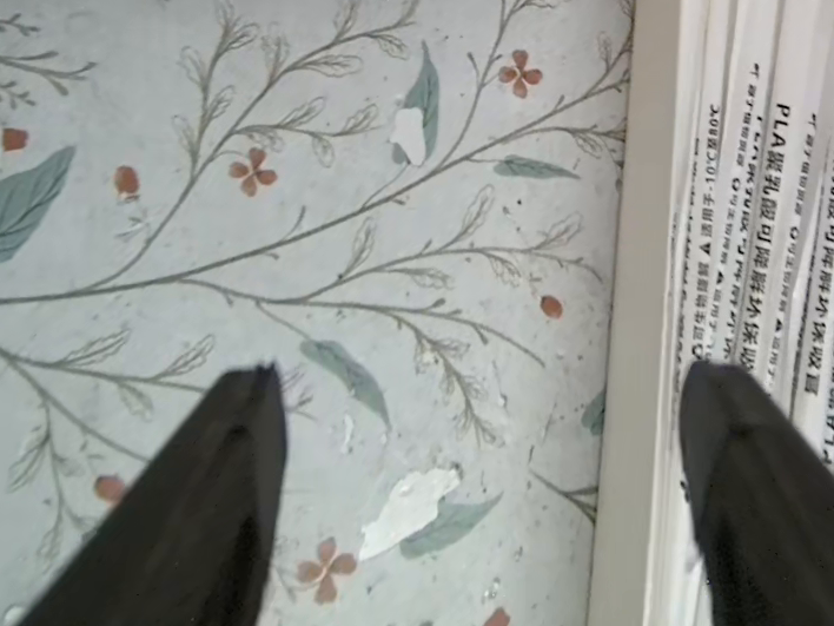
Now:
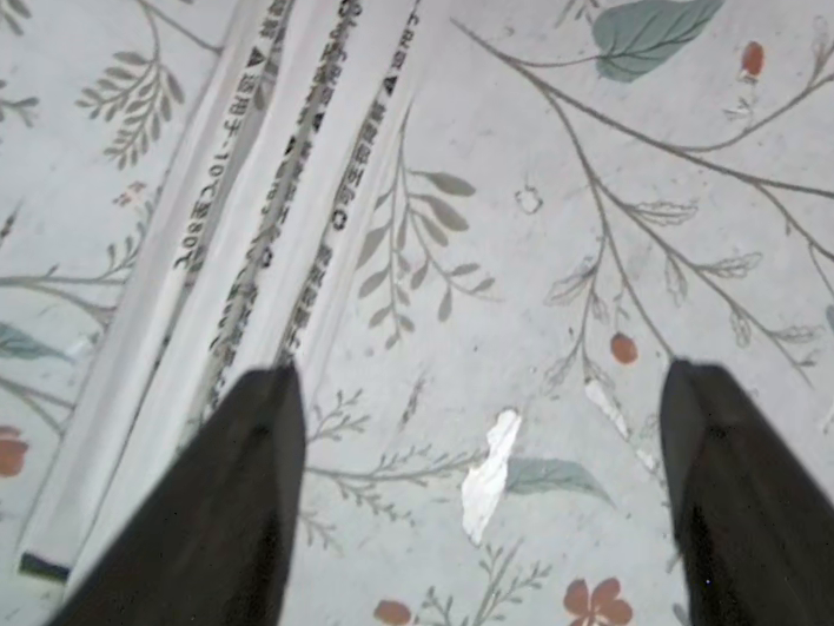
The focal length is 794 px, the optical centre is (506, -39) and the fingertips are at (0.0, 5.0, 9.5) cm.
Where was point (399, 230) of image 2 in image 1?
out of view
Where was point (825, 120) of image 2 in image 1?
[221, 195]
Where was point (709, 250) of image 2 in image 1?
[158, 358]
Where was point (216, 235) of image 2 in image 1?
out of view
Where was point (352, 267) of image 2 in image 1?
out of view
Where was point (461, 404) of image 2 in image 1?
out of view
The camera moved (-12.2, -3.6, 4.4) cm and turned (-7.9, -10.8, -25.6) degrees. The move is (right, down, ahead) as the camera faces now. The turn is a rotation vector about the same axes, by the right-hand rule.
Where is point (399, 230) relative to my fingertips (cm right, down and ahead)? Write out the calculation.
In image 1: out of view, so can't triangulate
Depth ≈ 16.9 cm
Right of the camera ≈ -2.3 cm
Down from the camera ≈ 5.4 cm
Offset = (right, down, depth) - fingertips = (-2.3, 5.4, 16.9) - (0.0, 5.0, 9.5) = (-2.3, 0.4, 7.4) cm
Is that point where the fingertips would close? no
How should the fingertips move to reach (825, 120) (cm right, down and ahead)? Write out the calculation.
In image 1: (221, 195)
Lens distortion: small
Corrected for the turn = (221, 195) rotated by (7.9, 10.8, 25.6) degrees = (337, -29)
Disparity in x = 337 - 825 = -488 px
Pixels from centre = 337 - 506 = -169 px
Depth = (focal length · move right - pixels from centre · move ahead) / disparity = (794 · (-12.2) - (-169) · 4.4) / (-488) = (-9686.8 - (-743.6)) / (-488) = -8943.2 / (-488) = 18.3 cm
Right of the camera ≈ 7.4 cm
Down from the camera ≈ 3.5 cm
Offset = (right, down, depth) - fingertips = (7.4, 3.5, 18.3) - (0.0, 5.0, 9.5) = (7.4, -1.5, 8.8) cm
Is that point where the fingertips would close? no
